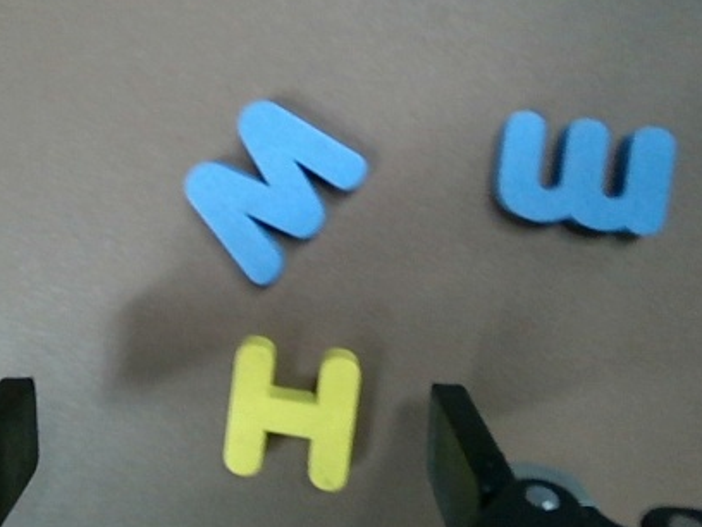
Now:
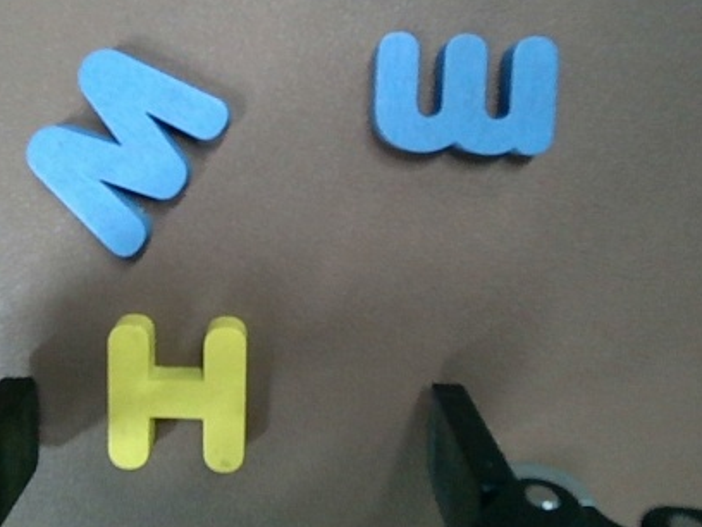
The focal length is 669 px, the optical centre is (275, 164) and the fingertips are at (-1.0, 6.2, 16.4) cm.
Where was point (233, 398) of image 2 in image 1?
[341, 423]
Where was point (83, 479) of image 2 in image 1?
[195, 479]
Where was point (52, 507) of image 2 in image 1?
[161, 502]
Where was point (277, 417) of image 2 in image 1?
[379, 445]
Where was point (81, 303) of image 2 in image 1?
[214, 321]
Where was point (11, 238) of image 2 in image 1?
[159, 255]
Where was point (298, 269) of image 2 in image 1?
[411, 314]
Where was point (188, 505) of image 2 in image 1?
[287, 517]
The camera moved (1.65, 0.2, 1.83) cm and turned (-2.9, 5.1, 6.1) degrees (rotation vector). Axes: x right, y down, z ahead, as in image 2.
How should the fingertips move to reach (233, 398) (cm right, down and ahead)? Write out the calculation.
Same point in image 1: (341, 423)
Lens distortion: small
Corrected for the turn = (341, 423) rotated by (2.9, -5.1, -6.1) degrees = (305, 378)
Shift in x = 305 − 233 = 72 px
Pixels from centre = 305 − 275 = 30 px
Depth = (focal length × move right − pixels from centre × move ahead) ÷ shift = (669 × 1.65 − 30 × 1.83) ÷ 72 = (1103.85 − 54.9) ÷ 72 = 1048.95 ÷ 72 = 14.6 cm
Right of the camera = (x − centre x) × depth ÷ focal length = (233 − 275) × 14.6 ÷ 669 = -0.9 cm
Down from the camera = (y − centre y) × depth ÷ focal length = (398 − 164) × 14.6 ÷ 669 = 5.1 cm
From the fingertips = (right, down, depth) − fingertips = (-0.9, 5.1, 14.6) − (-1.0, 6.2, 16.4) = (0.1, -1.1, -1.8) cm
Between the fingers? maybe
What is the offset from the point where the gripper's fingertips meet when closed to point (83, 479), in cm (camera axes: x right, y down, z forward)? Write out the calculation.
Same point in image 1: (195, 479)
Lens distortion: small
Corrected for the turn = (195, 479) rotated by (2.9, -5.1, -6.1) degrees = (168, 452)
Shift in x = 168 − 83 = 85 px
Pixels from centre = 168 − 275 = -107 px
Depth = (focal length × move right − pixels from centre × move ahead) ÷ shift = (669 × 1.65 − (-107) × 1.83) ÷ 85 = (1103.85 − (-195.81)) ÷ 85 = 1299.66 ÷ 85 = 15.3 cm
Right of the camera = (x − centre x) × depth ÷ focal length = (83 − 275) × 15.3 ÷ 669 = -4.4 cm
Down from the camera = (y − centre y) × depth ÷ focal length = (479 − 164) × 15.3 ÷ 669 = 7.2 cm
From the fingertips = (right, down, depth) − fingertips = (-4.4, 7.2, 15.3) − (-1.0, 6.2, 16.4) = (-3.4, 1.0, -1.1) cm
Between the fingers? maybe
